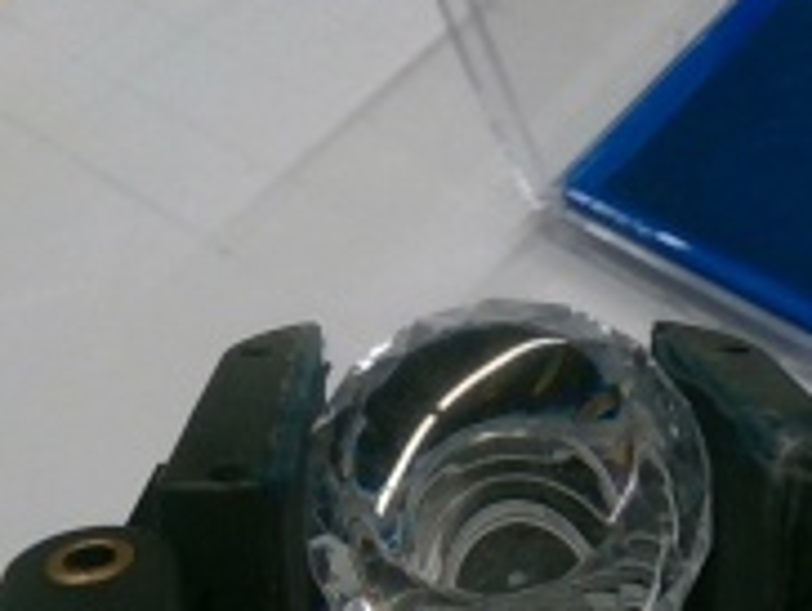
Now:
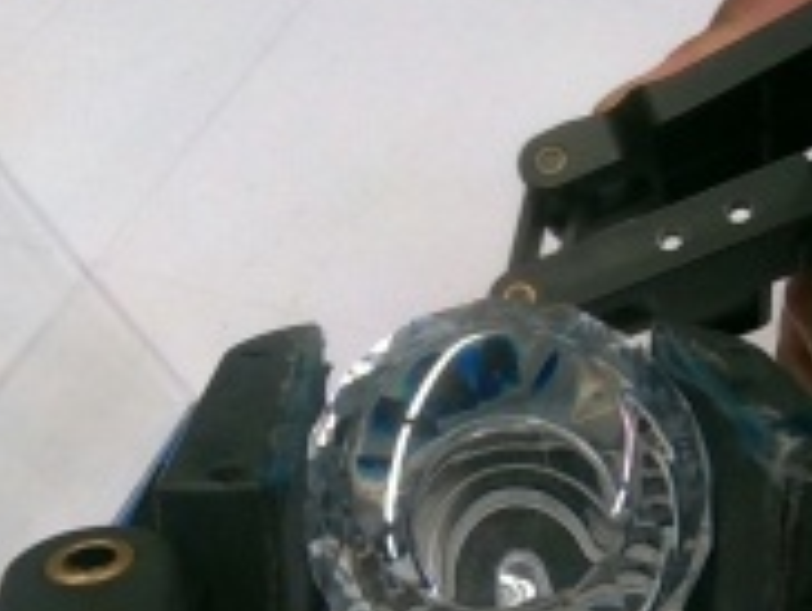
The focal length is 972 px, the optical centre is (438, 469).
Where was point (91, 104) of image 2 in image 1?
out of view
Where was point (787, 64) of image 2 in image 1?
out of view
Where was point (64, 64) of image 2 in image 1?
out of view
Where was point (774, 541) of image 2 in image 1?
on the gripper
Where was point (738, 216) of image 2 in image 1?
out of view
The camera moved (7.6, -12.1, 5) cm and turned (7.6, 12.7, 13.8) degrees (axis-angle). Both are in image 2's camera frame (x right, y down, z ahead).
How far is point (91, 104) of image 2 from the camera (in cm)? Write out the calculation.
Same point in image 1: out of view, so can't triangulate
Depth by eye: about 37.5 cm
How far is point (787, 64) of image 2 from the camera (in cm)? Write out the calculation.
Same point in image 1: out of view, so can't triangulate
Depth by eye: about 13.8 cm
